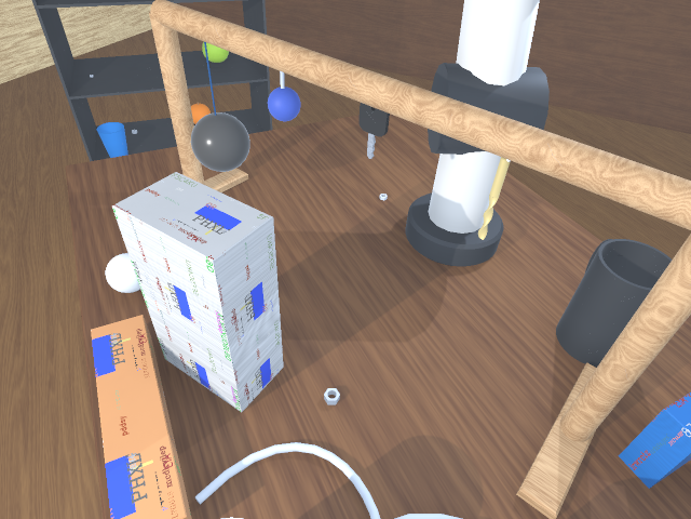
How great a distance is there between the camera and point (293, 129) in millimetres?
815

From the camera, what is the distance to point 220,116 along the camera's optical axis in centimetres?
51.7

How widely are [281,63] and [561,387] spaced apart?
39.4 cm

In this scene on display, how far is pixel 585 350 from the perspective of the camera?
0.457 meters

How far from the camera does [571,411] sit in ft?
1.255

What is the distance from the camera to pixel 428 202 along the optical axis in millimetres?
604

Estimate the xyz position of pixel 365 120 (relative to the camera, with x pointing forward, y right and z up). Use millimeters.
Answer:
(381, 16, 114)

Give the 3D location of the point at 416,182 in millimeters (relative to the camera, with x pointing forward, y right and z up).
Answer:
(705, 108, 118)

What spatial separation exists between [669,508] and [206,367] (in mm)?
390

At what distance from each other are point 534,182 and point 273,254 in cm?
226.9

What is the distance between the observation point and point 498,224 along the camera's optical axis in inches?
22.69

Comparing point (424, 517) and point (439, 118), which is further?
point (424, 517)

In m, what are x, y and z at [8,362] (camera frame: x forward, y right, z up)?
(1.408, -1.026, -0.314)

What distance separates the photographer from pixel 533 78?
0.455 meters

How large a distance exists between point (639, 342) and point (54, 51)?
1419 millimetres

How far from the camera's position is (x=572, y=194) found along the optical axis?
89.56 inches

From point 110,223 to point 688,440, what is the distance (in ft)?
2.079

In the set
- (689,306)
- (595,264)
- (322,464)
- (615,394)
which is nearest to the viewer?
(689,306)

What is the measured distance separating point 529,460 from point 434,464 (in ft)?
0.268

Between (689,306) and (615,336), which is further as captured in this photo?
(615,336)

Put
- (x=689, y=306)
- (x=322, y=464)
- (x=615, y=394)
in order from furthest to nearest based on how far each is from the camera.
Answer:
(x=322, y=464)
(x=615, y=394)
(x=689, y=306)

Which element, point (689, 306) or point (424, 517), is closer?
point (689, 306)

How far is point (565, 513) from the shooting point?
0.359 meters
